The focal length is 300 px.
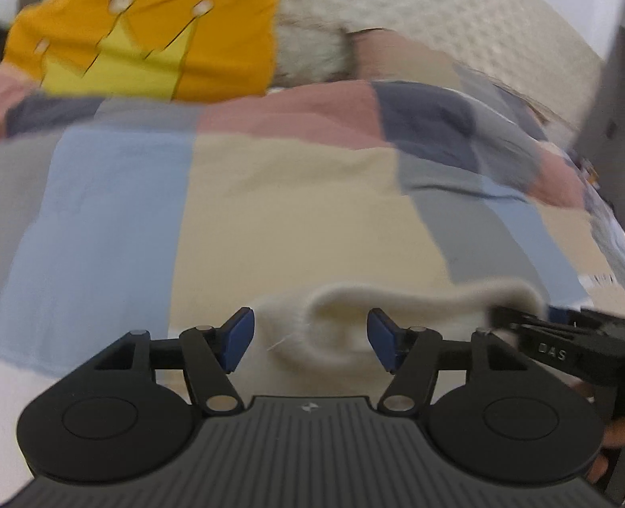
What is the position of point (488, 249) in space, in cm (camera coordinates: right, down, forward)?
(20.1, -0.4, 30.3)

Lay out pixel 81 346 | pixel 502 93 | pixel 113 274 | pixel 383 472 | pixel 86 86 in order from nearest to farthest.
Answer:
pixel 383 472 → pixel 81 346 → pixel 113 274 → pixel 86 86 → pixel 502 93

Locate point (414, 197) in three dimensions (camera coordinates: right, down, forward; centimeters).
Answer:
(11.6, -6.4, 32.4)

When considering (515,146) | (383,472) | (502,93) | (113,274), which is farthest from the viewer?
(502,93)

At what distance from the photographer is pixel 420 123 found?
0.38 metres

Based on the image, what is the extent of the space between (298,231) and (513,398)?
0.725 feet

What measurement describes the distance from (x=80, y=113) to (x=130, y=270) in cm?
26.4

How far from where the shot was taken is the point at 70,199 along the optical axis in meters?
0.21

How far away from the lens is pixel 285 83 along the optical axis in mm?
569

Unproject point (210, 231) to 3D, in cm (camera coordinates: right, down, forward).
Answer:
(-8.5, -1.8, 24.0)

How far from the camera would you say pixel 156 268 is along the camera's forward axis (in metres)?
0.20

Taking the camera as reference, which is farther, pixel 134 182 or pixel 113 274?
pixel 134 182

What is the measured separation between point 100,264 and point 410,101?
42.5cm

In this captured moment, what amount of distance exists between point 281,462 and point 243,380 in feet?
0.41

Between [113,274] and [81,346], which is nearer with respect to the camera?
[81,346]

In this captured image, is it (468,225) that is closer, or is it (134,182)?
(134,182)

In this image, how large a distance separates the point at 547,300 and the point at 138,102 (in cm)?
58.9

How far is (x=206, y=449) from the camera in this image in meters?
0.05

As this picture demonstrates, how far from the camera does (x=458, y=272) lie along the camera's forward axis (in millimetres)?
265

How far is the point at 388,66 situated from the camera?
0.48 m

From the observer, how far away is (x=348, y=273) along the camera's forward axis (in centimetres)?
24.0

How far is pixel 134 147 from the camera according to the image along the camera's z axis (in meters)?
0.26

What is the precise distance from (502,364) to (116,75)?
54.2 centimetres
